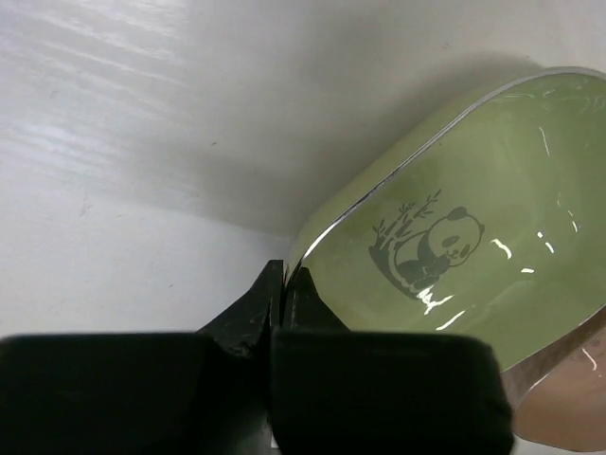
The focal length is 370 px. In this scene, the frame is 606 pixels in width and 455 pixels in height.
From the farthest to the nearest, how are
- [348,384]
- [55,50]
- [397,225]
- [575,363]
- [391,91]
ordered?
[575,363], [397,225], [391,91], [55,50], [348,384]

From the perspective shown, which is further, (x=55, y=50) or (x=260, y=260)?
(x=260, y=260)

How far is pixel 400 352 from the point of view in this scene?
0.109 feet

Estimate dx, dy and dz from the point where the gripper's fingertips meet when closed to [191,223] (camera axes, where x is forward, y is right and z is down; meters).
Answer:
(0.005, -0.040, -0.020)

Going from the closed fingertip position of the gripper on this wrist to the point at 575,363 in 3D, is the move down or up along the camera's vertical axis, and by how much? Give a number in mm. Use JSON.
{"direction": "down", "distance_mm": 74}

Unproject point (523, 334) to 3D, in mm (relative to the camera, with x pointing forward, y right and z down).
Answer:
(189, 113, 53)

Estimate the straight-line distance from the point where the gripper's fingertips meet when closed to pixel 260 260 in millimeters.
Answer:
24

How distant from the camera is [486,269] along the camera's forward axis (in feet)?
0.614

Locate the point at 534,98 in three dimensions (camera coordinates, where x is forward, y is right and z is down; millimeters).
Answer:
(142, 90, -51)

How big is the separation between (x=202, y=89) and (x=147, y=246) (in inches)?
2.77

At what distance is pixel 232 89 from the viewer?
0.423ft

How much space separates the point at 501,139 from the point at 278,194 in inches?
3.74

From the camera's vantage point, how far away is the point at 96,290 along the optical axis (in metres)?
0.166

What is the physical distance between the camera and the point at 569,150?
0.155 m

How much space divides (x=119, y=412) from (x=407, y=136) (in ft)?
0.454

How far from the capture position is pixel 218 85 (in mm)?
128

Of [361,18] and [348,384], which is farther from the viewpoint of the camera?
[361,18]

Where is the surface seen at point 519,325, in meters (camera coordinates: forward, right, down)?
(0.190, 0.112, 0.049)

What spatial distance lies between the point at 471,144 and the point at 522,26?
0.044m

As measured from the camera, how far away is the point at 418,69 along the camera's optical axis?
134 mm

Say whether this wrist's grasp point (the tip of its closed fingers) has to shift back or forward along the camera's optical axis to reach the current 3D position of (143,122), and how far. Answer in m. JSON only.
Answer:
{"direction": "back", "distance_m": 0.019}

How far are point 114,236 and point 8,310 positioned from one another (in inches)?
2.56

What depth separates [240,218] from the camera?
15.7 cm

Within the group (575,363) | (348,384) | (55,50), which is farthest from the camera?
(575,363)

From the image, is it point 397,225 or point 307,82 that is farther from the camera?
point 397,225

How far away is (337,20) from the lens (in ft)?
0.400
